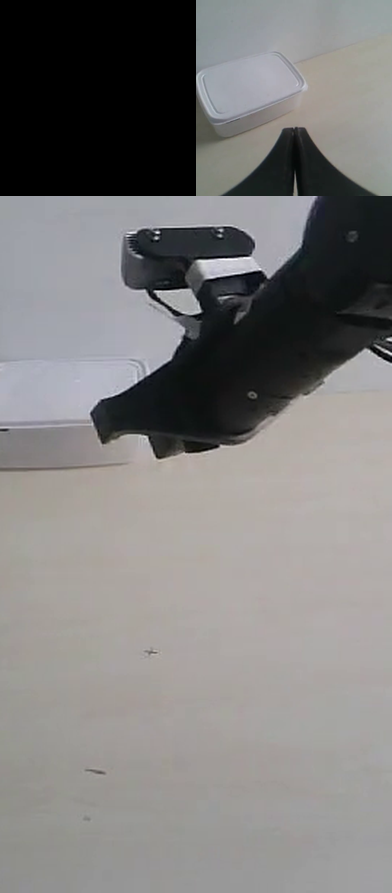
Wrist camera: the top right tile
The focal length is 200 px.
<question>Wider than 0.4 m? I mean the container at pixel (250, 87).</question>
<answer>Nope</answer>
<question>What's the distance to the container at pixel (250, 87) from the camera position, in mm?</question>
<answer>364 mm</answer>
